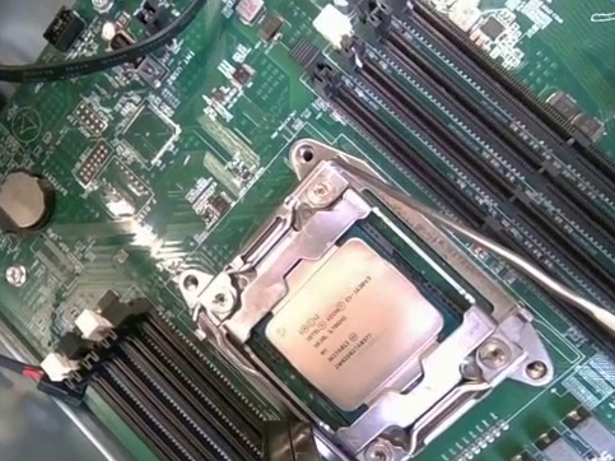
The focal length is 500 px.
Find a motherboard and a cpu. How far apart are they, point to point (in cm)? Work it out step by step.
Motherboard: at (159, 144), depth ≈ 16.9 cm
Cpu: at (354, 326), depth ≈ 15.0 cm
Difference in the image plane ≈ 8.6 cm
Depth difference = 16.9 − 15.0 = 1.9 cm
Distance = √(difference in the image plane² + depth difference²) = √(8.6² + 1.9²) = 8.8 cm
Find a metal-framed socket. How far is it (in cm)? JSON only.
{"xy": [251, 266], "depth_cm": 15.9}
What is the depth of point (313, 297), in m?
0.15
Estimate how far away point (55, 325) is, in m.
0.19
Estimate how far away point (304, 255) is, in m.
0.15
